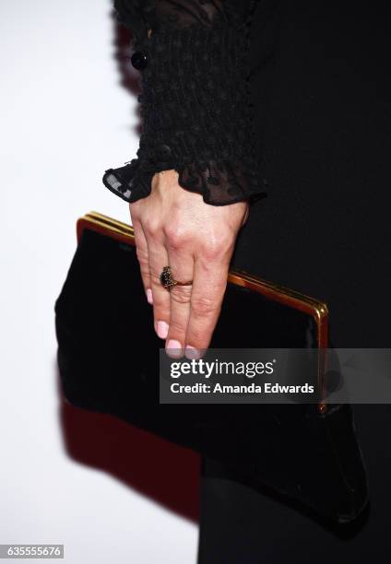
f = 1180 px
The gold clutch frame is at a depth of 970 millimetres.
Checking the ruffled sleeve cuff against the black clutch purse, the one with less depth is the ruffled sleeve cuff.
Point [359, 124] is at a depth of 962 millimetres.
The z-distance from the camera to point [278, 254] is 1029 millimetres.
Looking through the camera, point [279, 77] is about 978 millimetres away.
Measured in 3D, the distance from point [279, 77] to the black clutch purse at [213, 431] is 317 millimetres.
